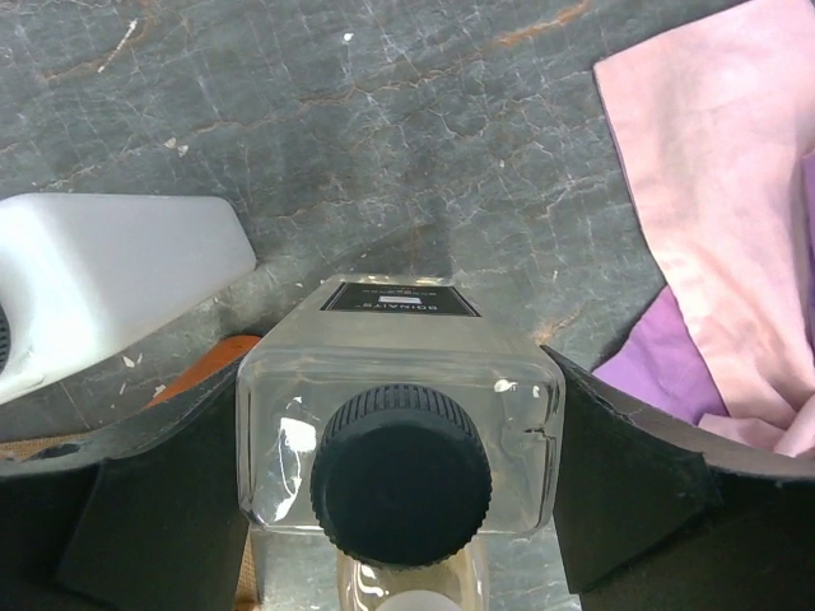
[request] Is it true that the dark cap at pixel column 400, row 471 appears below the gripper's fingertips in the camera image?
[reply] Yes.
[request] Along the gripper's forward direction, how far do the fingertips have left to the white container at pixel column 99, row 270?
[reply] Roughly 0.3 in ahead of the tips.
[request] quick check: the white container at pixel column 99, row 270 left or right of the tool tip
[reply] The white container at pixel column 99, row 270? left.
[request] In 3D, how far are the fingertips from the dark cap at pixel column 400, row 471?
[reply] Estimated at 2.7 in.
